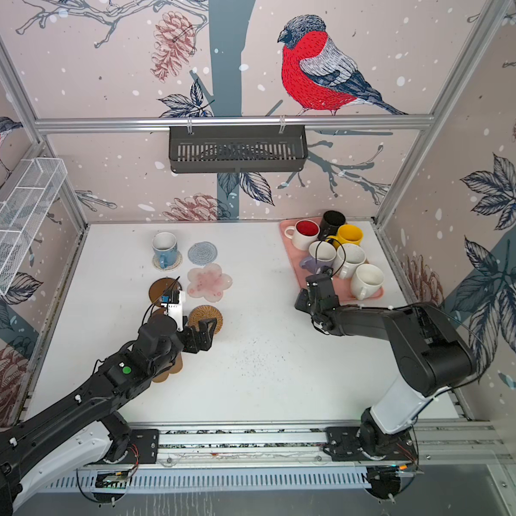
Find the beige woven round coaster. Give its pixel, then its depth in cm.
(179, 259), 111.8 cm
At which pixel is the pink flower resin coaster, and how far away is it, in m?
(208, 282), 1.052 m
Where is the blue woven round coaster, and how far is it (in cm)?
(203, 253), 112.6 cm
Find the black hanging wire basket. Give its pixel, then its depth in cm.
(193, 150), 108.5 cm
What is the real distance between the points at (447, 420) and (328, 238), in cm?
58.8
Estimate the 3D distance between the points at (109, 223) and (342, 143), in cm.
90.9
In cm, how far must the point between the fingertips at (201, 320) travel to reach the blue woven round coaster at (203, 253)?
37.2
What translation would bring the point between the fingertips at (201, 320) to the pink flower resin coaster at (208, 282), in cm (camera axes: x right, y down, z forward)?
1.3, -6.9, 25.8
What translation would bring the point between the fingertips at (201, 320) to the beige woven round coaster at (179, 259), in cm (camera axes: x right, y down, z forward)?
-9.1, -14.4, 32.4
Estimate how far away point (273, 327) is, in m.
0.952
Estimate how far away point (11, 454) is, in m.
0.426
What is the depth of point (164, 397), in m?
0.844
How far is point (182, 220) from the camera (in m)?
1.270
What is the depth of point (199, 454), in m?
0.738
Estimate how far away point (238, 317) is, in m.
0.967
